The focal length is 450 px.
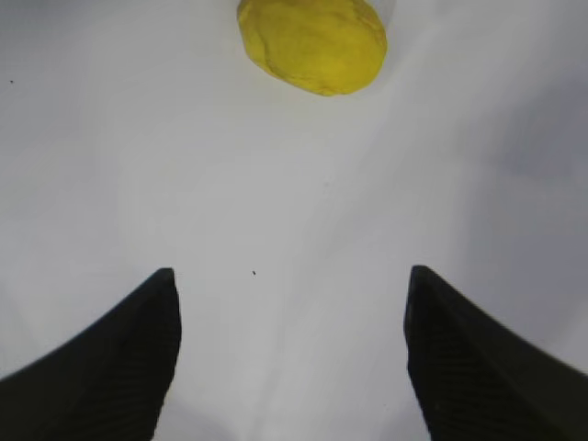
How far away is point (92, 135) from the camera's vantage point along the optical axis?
0.22 m

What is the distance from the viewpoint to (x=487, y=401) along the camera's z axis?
0.08 meters

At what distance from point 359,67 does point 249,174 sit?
8.3cm

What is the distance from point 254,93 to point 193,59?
0.03 m

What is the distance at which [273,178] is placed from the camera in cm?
24.8

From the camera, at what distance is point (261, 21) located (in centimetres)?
19.0

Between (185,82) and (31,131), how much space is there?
76mm

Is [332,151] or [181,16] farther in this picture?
[332,151]

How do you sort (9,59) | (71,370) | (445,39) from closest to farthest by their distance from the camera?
(71,370)
(9,59)
(445,39)

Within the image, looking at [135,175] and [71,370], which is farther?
[135,175]

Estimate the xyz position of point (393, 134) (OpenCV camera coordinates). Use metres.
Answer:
(0.055, -0.039, 0.253)

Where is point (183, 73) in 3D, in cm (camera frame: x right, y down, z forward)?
(-5.5, -6.4, 22.1)

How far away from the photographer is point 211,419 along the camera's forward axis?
29.4 cm

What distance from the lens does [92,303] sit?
0.823 ft

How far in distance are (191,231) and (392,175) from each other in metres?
0.12

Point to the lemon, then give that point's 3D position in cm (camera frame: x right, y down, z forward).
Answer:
(311, 45), at (0.7, -6.5, 18.7)

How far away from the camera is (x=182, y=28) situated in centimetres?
21.4

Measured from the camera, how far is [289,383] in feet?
0.97
